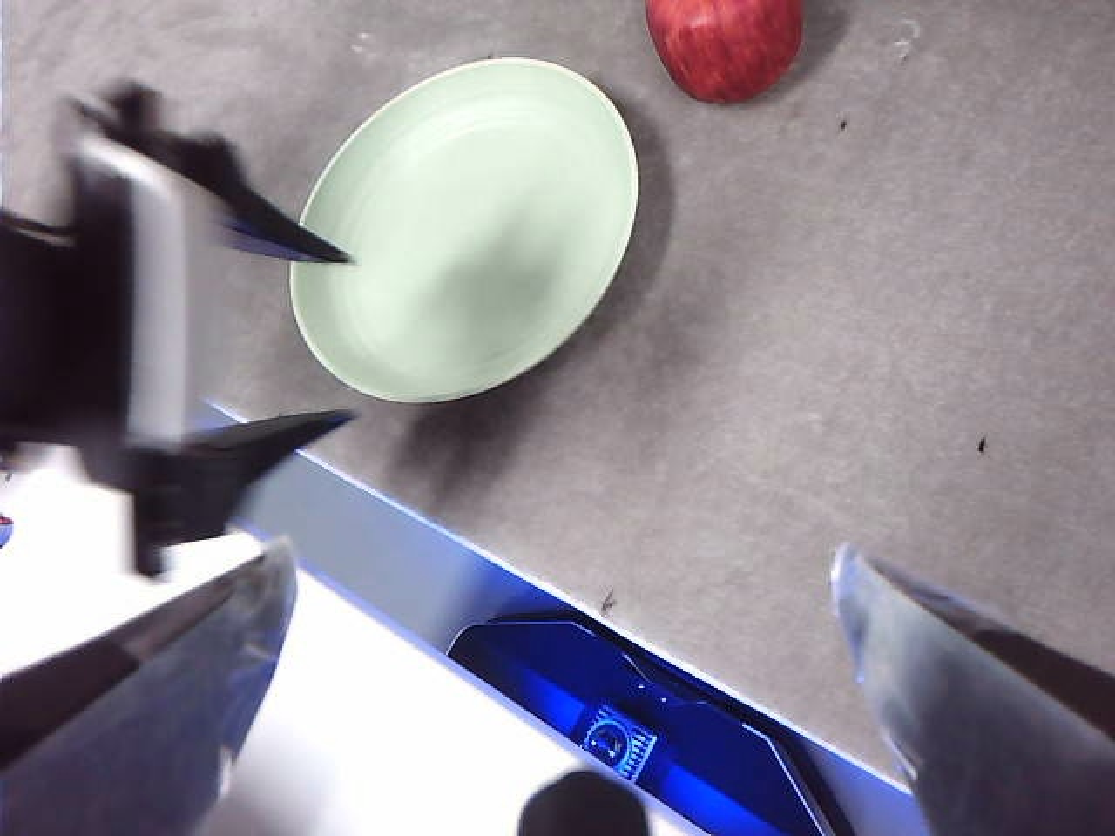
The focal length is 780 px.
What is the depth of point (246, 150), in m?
0.52
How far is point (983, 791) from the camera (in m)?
0.10
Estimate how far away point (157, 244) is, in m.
0.20
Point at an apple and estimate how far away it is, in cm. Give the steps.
Location: (725, 51)
Opposite edges: (657, 51), (797, 51)
Size in the image = 797 − 657 = 140 px
True size ≈ 6.5 cm
Depth = focal length × true size ÷ size in the image = 780 × 6.5 ÷ 140 = 36.2 cm
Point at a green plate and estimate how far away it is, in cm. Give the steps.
Location: (478, 201)
Opposite edges: (328, 368), (601, 94)
Size in the image = √((601 − 328)² + (368 − 94)²) = 387 px
True size ≈ 19.9 cm
Depth = focal length × true size ÷ size in the image = 780 × 19.9 ÷ 387 = 40.1 cm
